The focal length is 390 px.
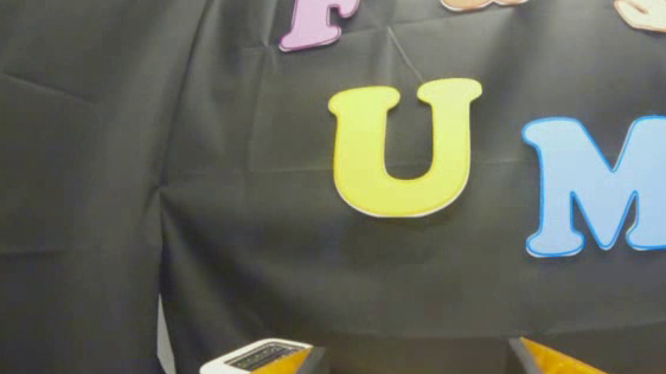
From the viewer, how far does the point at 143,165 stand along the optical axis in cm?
98.0

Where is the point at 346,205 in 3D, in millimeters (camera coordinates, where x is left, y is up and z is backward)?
(-29, -46, -828)

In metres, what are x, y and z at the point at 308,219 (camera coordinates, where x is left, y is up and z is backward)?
(0.057, -0.084, -0.859)

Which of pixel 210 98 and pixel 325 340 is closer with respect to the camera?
pixel 325 340

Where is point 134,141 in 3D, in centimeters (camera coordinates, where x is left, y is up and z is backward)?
(56.5, 13.9, -95.8)

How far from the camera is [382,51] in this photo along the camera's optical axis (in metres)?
0.89

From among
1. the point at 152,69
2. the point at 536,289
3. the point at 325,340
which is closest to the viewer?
the point at 536,289

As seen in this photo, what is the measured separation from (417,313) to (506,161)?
1.341ft

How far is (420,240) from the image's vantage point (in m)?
0.76

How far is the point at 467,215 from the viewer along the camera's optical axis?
0.73 meters

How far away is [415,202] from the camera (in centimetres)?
76.8

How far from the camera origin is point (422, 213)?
0.76 metres

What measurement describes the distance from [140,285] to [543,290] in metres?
0.96

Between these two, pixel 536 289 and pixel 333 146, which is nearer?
pixel 536 289

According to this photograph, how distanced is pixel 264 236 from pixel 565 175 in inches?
27.27

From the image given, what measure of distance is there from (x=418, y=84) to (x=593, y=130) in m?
0.41

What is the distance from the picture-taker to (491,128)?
0.74m

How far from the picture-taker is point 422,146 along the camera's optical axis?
79.9 centimetres

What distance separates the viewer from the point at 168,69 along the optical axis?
1094 mm

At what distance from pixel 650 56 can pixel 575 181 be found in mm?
425

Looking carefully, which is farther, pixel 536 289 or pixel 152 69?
pixel 152 69

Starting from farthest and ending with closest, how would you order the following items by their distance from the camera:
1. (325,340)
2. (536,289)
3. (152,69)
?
(152,69)
(325,340)
(536,289)

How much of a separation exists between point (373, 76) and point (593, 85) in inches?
20.52
